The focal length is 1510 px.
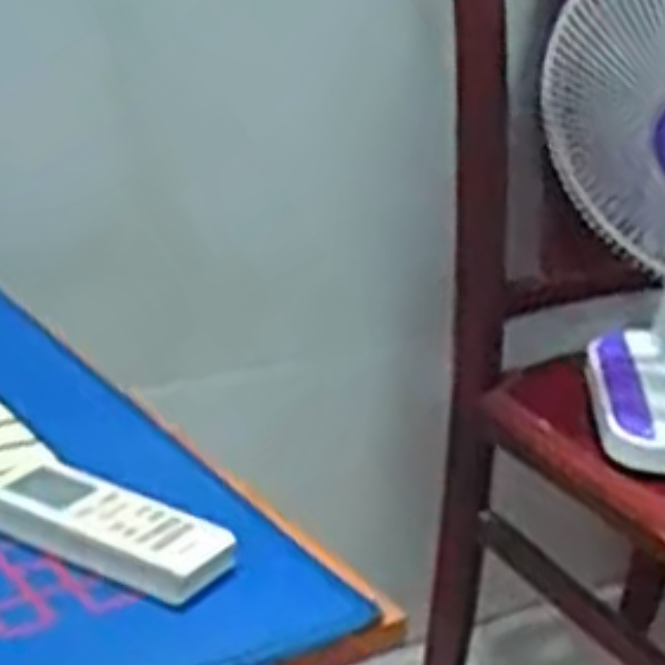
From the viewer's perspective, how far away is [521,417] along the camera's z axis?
1386mm

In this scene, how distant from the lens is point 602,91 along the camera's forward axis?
3.992 ft

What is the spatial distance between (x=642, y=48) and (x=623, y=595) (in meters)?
0.814

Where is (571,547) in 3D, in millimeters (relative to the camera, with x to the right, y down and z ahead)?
(295, 265, 1857)

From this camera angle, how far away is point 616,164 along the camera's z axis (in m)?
1.308

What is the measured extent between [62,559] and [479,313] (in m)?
0.729

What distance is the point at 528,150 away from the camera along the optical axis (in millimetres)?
1345

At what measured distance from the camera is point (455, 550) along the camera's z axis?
1516mm

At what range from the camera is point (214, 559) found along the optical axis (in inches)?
27.20

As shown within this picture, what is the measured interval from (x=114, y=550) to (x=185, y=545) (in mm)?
32

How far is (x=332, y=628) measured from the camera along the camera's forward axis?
0.678m

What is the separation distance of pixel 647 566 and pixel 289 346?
1.623 feet

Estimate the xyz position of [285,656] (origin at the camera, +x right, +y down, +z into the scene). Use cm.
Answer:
(-2.0, 14.1, 65.9)

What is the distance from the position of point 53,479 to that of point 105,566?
0.065 meters

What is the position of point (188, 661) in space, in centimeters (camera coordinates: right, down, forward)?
(-6.1, 13.9, 64.1)

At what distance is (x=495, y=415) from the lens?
1385 mm

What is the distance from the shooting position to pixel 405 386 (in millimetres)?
1847
